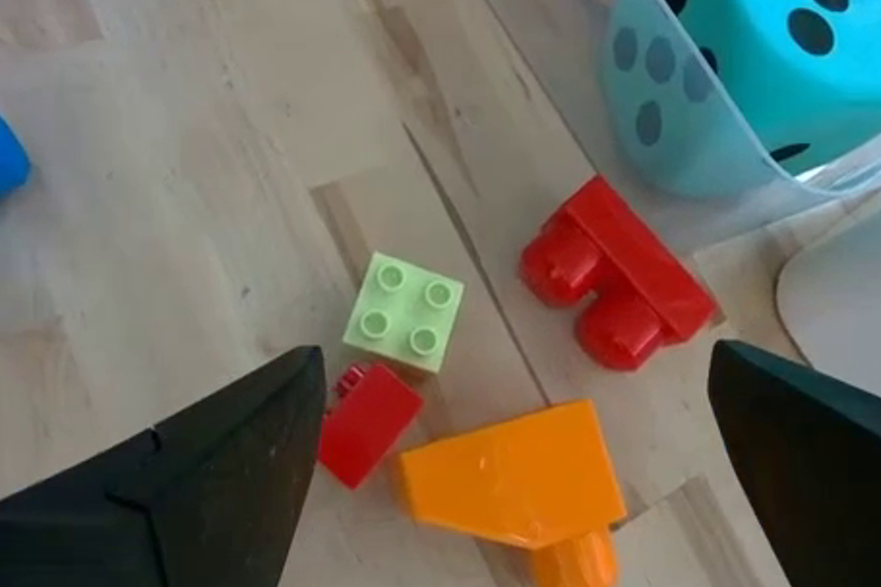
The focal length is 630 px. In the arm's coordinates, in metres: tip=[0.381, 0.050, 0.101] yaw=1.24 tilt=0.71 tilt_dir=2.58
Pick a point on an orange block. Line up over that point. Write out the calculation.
Orange block: pixel (506, 473)
Spot straight below the gripper: (443, 431)
Gap right in the image ≈ 0.014 m
Gap up in the image ≈ -0.014 m
Image right, in the arm's axes = (cos(yaw), sin(yaw)) = (cos(1.24), sin(1.24)) = (0.325, 0.946)
Image up, in the arm's axes = (-sin(yaw), cos(yaw)) = (-0.946, 0.325)
Move = gap right * image right + gap up * image up = 0.014 * (0.325, 0.946) + (-0.014) * (-0.946, 0.325) = (0.018, 0.009) m
New position = tip + move = (0.381, 0.050) + (0.018, 0.009) = (0.399, 0.059) m
Length of the move = sqrt(0.018^2 + 0.009^2) = 0.02012 m
Lined up to begin with (within 0.02 m)? 0.02012 >= 0.02, so no
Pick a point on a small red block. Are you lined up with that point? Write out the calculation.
Small red block: pixel (364, 421)
Spot straight below the gripper: (443, 431)
Gap right in the image ≈ -0.026 m
Gap up in the image ≈ -0.001 m
Image right, in the arm's axes = (cos(yaw), sin(yaw)) = (cos(1.24), sin(1.24)) = (0.325, 0.946)
Image up, in the arm's axes = (-sin(yaw), cos(yaw)) = (-0.946, 0.325)
Move = gap right * image right + gap up * image up = -0.026 * (0.325, 0.946) + (-0.001) * (-0.946, 0.325) = (-0.008, -0.025) m
New position = tip + move = (0.381, 0.050) + (-0.008, -0.025) = (0.373, 0.025) m
Length of the move = sqrt((-0.008)^2 + (-0.025)^2) = 0.026 m
Lined up (within 0.02 m)? 0.026 >= 0.02, so no
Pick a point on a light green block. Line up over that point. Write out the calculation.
Light green block: pixel (399, 307)
Spot straight below the gripper: (443, 431)
Gap right in the image ≈ -0.018 m
Gap up in the image ≈ 0.036 m
Image right, in the arm's axes = (cos(yaw), sin(yaw)) = (cos(1.24), sin(1.24)) = (0.325, 0.946)
Image up, in the arm's axes = (-sin(yaw), cos(yaw)) = (-0.946, 0.325)
Move = gap right * image right + gap up * image up = -0.018 * (0.325, 0.946) + 0.036 * (-0.946, 0.325) = (-0.040, -0.005) m
New position = tip + move = (0.381, 0.050) + (-0.040, -0.005) = (0.341, 0.045) m
Length of the move = sqrt((-0.040)^2 + (-0.005)^2) = 0.040 m
Lined up to begin with (within 0.02 m)? 0.040 >= 0.02, so no
